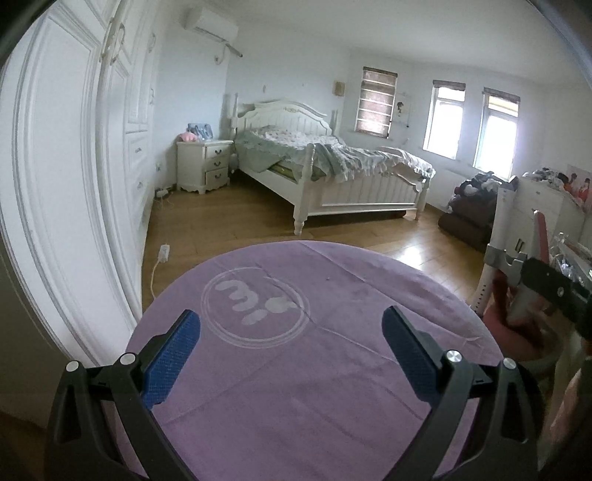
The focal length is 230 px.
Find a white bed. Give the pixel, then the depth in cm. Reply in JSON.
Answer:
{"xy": [333, 167], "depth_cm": 165.9}

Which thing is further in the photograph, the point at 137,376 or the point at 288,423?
the point at 288,423

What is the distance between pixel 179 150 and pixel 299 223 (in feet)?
5.796

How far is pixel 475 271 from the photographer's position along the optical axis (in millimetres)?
1724

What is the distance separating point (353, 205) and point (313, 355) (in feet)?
6.348

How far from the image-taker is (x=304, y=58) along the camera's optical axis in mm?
2934

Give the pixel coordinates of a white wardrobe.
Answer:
[74,167]

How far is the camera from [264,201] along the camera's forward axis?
250.3 cm

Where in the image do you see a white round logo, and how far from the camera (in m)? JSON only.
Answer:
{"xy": [255, 300], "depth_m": 0.329}

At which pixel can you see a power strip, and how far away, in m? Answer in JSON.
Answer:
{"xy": [163, 254], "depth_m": 1.374}

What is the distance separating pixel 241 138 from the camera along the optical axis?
2947 mm

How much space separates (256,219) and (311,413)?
6.369 feet

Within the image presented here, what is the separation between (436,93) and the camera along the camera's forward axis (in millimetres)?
2733

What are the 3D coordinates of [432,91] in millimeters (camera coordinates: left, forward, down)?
(-2490, 2741, -2747)

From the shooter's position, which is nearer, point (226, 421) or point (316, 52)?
point (226, 421)

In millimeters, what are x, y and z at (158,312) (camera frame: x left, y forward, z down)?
(186, 272, 91)

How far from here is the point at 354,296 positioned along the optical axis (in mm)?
366

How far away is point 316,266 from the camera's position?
42.4 centimetres

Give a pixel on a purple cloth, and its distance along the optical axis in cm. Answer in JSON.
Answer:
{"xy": [315, 370], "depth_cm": 23.7}

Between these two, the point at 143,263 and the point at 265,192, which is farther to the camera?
the point at 265,192

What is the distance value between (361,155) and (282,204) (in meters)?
1.024

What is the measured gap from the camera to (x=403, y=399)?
0.201 metres
